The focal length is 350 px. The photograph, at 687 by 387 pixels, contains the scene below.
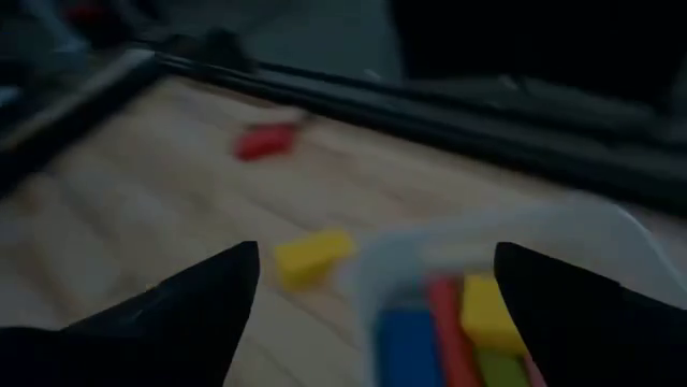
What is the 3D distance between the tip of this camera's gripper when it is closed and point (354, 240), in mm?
179

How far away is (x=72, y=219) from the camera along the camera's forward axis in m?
0.40

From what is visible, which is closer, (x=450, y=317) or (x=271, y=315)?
(x=450, y=317)

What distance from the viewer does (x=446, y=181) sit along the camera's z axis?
0.997 feet

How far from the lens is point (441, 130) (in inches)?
12.74

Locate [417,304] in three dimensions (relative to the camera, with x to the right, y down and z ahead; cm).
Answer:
(4.7, 7.3, 23.1)

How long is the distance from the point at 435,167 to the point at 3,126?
746 mm

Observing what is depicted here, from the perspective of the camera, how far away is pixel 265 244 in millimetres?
308

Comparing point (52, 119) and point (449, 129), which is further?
point (52, 119)

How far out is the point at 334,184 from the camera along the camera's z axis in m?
0.33

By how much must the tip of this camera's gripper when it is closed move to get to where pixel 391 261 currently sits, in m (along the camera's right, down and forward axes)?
(0.015, 0.019, 0.089)

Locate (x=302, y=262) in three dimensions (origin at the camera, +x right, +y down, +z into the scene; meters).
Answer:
(-0.033, 0.051, 0.262)

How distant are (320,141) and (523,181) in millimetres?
203

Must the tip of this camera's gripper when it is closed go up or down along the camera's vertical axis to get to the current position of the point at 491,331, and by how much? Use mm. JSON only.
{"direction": "down", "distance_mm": 49}

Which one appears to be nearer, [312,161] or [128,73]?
[312,161]

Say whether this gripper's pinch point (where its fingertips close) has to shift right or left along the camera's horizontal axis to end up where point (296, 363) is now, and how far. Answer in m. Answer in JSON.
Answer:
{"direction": "left", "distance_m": 0.044}

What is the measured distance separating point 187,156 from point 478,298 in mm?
371

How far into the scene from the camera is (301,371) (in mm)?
231

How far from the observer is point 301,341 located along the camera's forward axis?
24.5 cm

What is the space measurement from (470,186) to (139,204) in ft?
1.15

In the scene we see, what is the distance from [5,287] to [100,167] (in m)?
0.17

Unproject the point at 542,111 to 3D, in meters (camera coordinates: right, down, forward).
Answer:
(0.849, -0.363, 1.499)

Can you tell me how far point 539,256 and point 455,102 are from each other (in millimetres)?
1703

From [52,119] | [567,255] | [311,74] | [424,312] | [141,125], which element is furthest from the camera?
[311,74]

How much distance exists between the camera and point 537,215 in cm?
17.5

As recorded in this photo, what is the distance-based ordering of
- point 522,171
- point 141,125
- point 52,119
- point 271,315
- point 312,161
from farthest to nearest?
point 52,119 > point 141,125 > point 312,161 > point 522,171 > point 271,315

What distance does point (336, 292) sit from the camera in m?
0.26
